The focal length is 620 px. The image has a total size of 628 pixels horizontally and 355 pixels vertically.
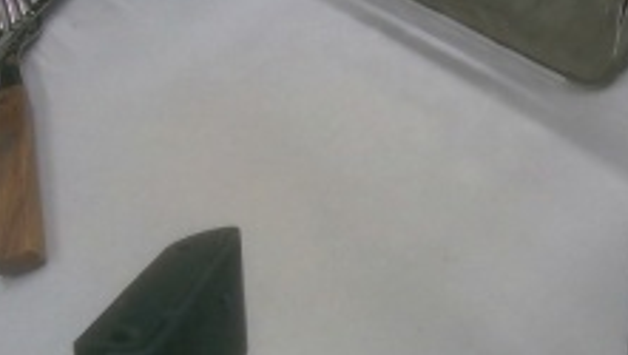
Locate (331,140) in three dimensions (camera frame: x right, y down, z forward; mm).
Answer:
(7, -14, 237)

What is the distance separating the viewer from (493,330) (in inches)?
6.82

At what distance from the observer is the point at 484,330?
0.570 feet

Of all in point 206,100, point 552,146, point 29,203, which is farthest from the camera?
point 206,100

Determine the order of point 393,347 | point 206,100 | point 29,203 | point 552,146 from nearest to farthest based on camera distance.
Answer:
point 393,347 → point 552,146 → point 29,203 → point 206,100

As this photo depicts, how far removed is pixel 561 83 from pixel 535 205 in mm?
59

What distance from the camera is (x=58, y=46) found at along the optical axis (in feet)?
1.052

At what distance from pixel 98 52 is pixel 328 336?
0.639 ft

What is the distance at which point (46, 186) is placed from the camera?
0.258 meters

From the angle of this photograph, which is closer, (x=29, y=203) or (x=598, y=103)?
(x=598, y=103)

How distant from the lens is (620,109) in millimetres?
214

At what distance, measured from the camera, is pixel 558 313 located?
0.562 feet

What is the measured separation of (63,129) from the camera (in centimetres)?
27.9

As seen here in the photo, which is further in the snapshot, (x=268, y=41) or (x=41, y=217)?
(x=268, y=41)

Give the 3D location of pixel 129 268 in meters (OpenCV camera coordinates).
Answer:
(-0.063, 0.032, 0.221)

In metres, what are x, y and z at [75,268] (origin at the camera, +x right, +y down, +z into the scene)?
(-0.084, 0.033, 0.227)

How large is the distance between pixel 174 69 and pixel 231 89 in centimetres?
3.4

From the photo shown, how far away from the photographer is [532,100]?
226 millimetres

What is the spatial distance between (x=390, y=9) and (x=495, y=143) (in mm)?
94

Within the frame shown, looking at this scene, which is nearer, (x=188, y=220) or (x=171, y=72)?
(x=188, y=220)

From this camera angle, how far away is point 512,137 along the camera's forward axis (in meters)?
0.218

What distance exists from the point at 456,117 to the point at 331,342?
9.8 centimetres

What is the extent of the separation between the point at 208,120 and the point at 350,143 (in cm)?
6.3
